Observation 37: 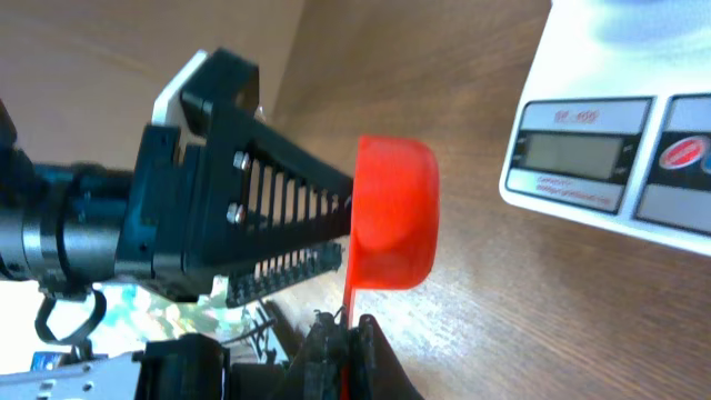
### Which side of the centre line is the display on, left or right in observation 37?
Right.

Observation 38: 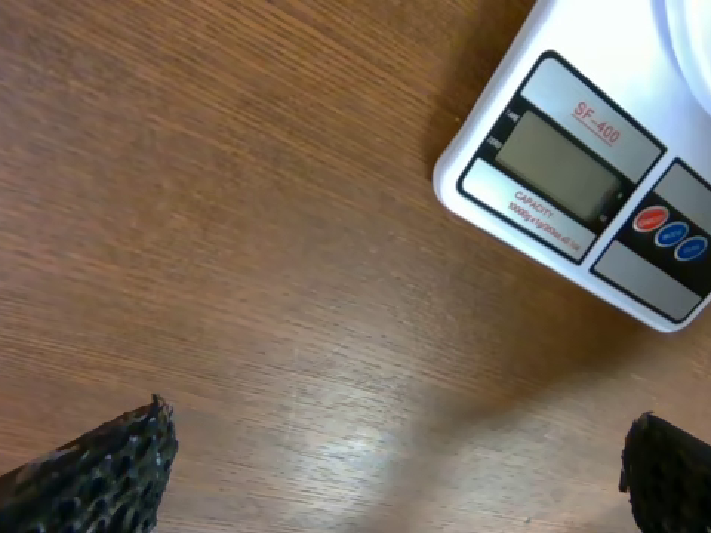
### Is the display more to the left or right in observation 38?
Right.

